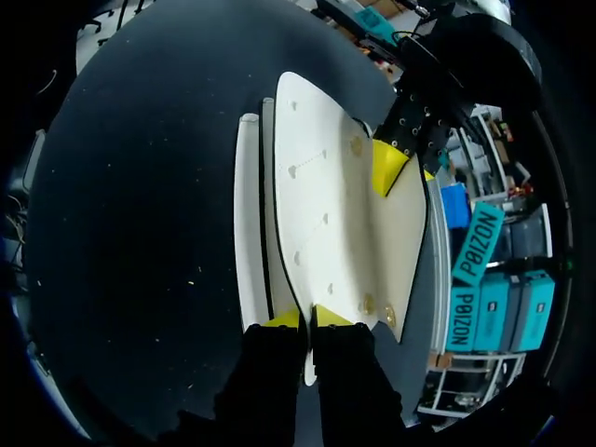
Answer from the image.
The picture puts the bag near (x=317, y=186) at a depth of 12.2 cm.
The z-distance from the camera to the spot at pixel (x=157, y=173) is 9.5 cm.
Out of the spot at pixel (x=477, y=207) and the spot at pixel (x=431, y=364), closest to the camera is the spot at pixel (x=477, y=207).
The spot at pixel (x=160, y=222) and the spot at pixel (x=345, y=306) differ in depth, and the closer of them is the spot at pixel (x=160, y=222).
